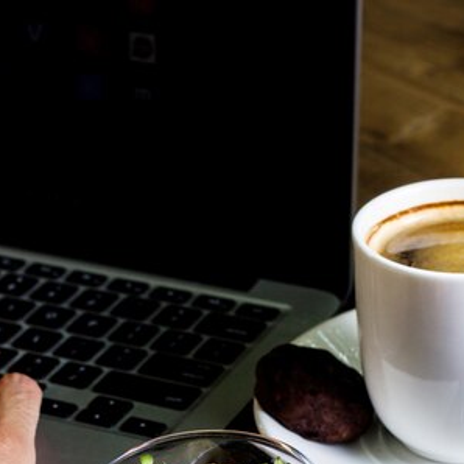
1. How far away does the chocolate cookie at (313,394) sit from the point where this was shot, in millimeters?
724 millimeters.
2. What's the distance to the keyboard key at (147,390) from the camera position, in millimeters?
797 millimeters.
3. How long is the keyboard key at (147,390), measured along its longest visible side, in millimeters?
43 millimeters.
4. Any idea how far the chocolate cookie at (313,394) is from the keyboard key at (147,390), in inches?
3.9 inches.
